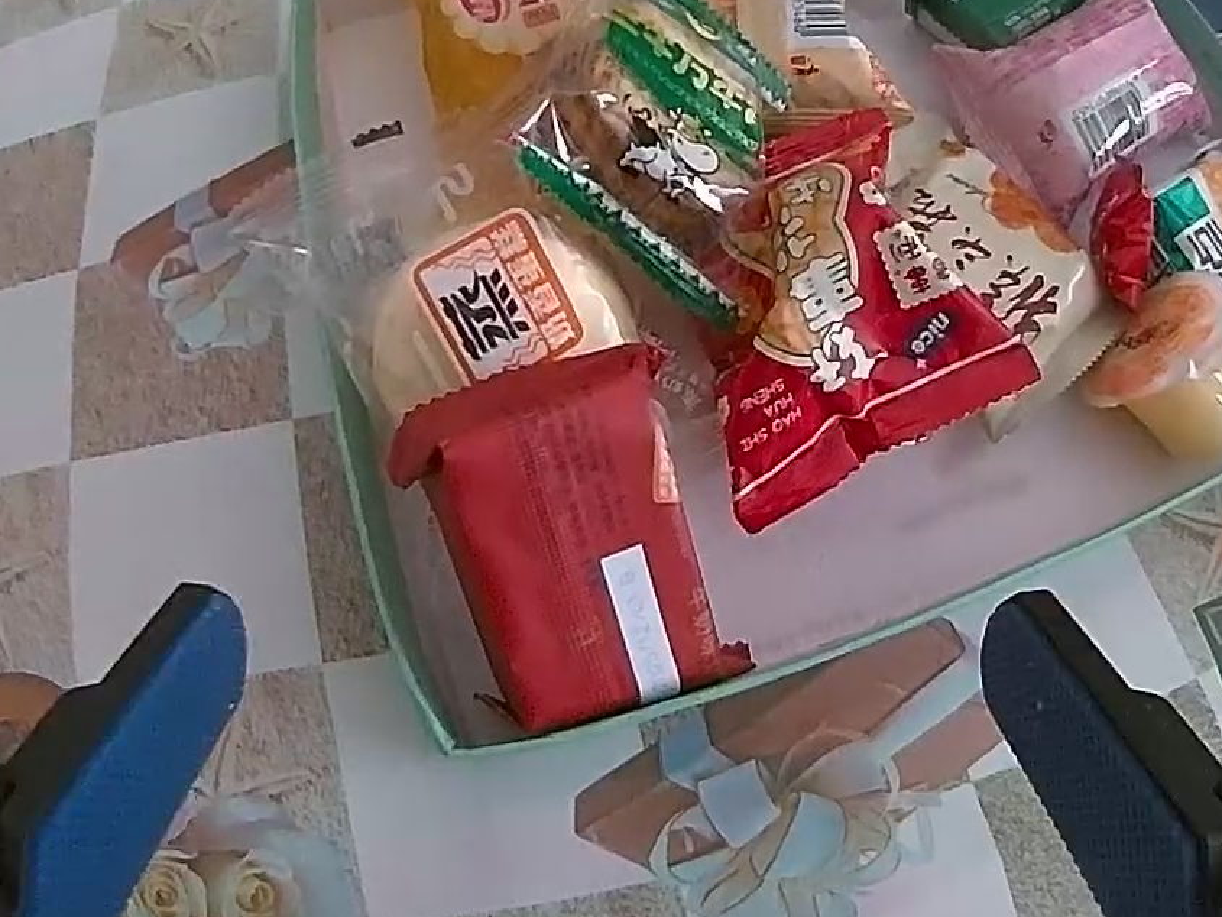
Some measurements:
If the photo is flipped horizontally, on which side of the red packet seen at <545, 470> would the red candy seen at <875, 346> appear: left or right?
left
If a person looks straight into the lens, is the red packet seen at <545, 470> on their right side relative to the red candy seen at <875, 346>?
yes
